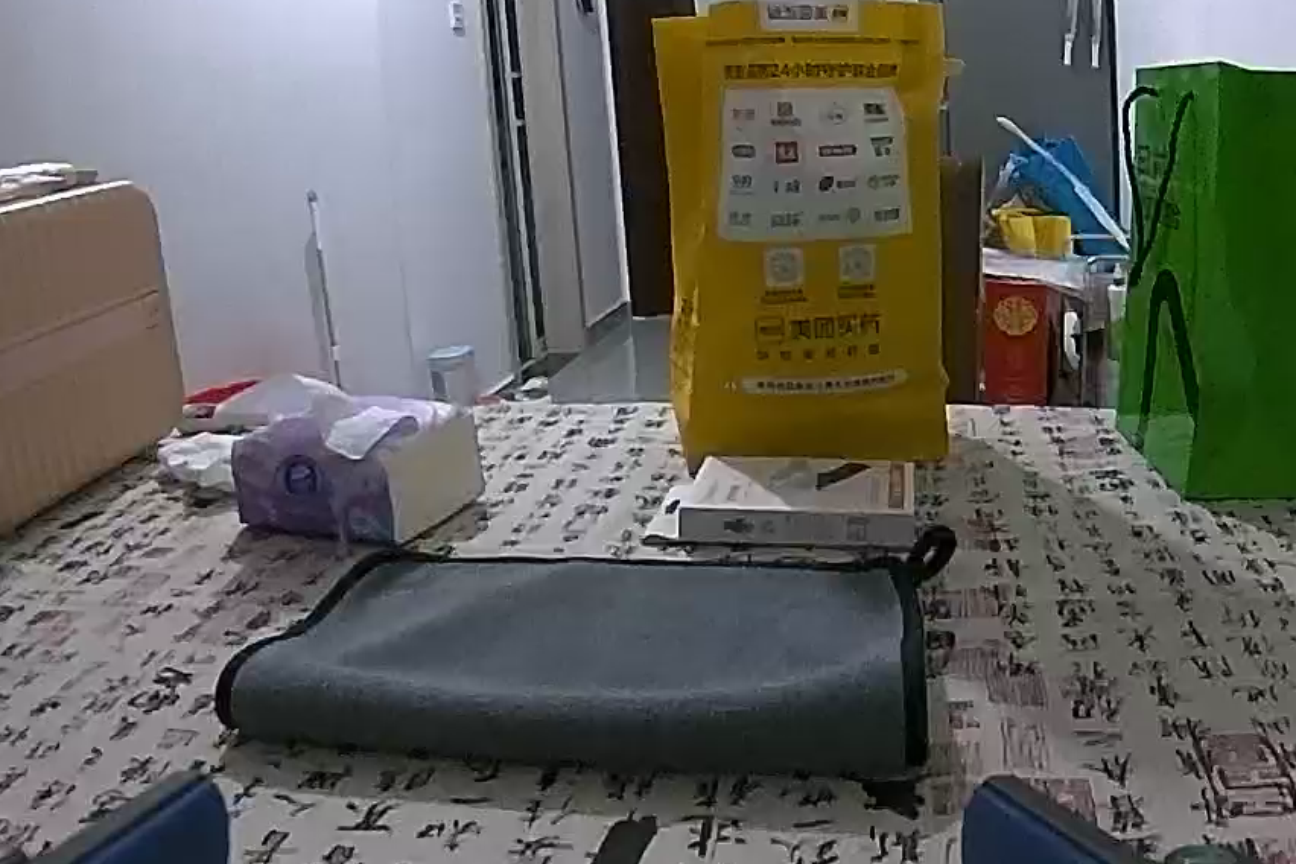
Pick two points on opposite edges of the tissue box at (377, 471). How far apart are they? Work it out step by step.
Actual size ≈ 16.1 cm
Edge pixels: (233, 471), (481, 471)
Apparent size = 481 − 233 = 248 px
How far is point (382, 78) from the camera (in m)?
2.928
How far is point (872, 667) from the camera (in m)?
0.414
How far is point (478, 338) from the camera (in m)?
3.650
